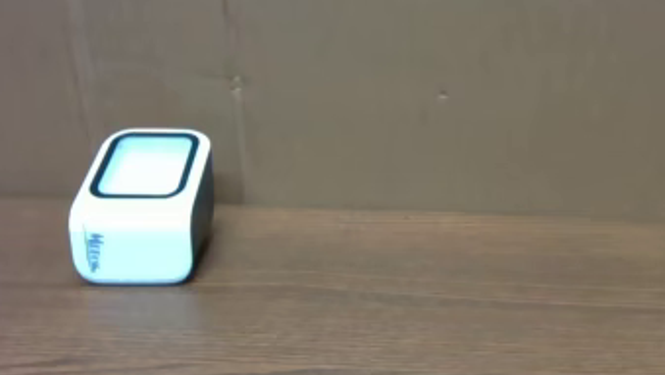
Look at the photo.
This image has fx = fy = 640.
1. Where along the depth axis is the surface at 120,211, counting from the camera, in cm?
49.8 centimeters.
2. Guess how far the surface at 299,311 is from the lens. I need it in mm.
467 millimeters.
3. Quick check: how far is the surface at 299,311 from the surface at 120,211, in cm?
15.2 centimeters.
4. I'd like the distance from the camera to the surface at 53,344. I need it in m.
0.443 meters.
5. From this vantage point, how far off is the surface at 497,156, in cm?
59.9 centimeters.
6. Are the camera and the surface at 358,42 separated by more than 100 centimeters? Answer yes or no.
No.
